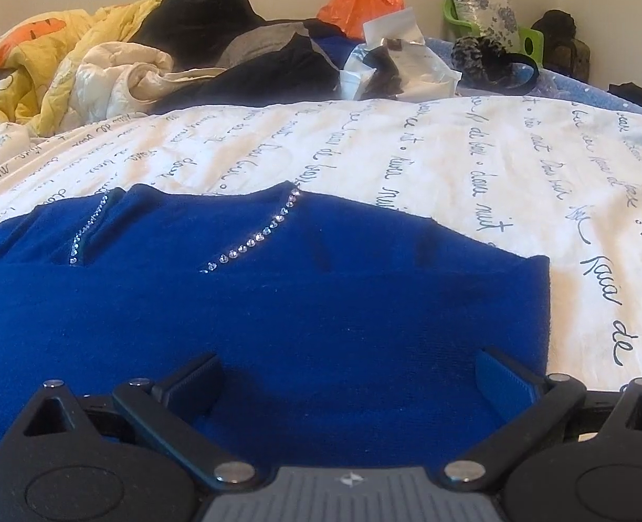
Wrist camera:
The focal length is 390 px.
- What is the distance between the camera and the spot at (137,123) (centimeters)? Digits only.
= 51.1
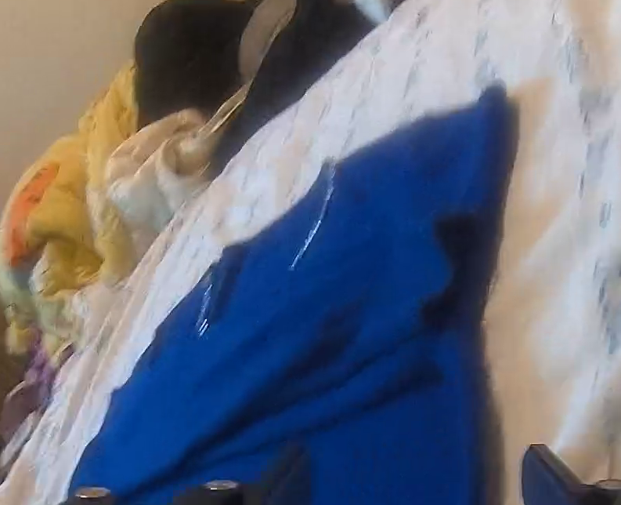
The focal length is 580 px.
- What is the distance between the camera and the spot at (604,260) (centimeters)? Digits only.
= 17.4
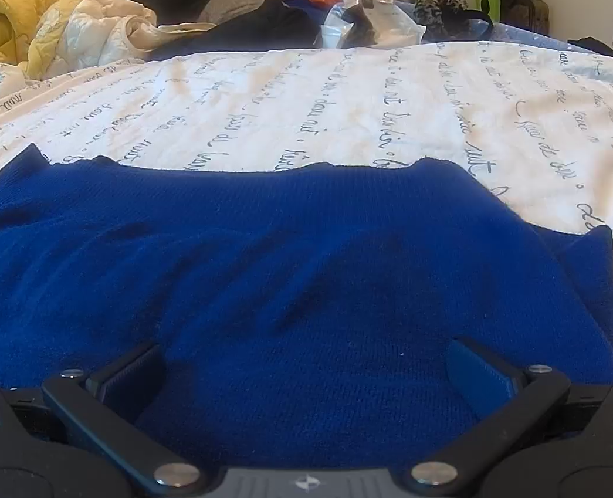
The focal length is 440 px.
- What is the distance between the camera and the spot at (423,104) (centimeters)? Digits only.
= 39.0
